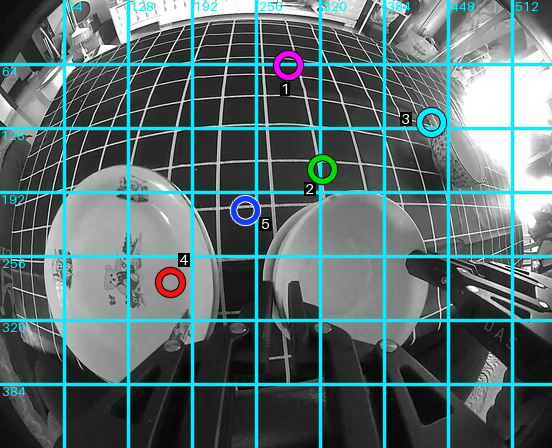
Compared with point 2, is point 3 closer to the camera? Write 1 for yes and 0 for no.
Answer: 0
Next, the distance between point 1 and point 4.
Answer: About 30.6 centimetres
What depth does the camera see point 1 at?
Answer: About 23.3 centimetres
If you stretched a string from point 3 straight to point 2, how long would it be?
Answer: About 26.4 centimetres
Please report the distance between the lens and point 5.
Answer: About 18.8 centimetres
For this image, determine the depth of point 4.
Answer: About 14.6 centimetres
